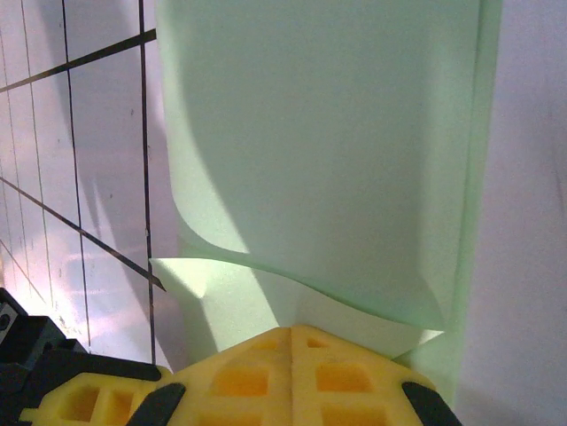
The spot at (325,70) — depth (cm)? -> 7.8 cm
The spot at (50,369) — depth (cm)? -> 11.4 cm
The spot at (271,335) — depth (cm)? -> 8.4 cm
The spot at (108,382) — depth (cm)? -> 11.6 cm
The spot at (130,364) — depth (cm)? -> 12.3 cm
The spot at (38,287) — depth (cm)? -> 35.0 cm
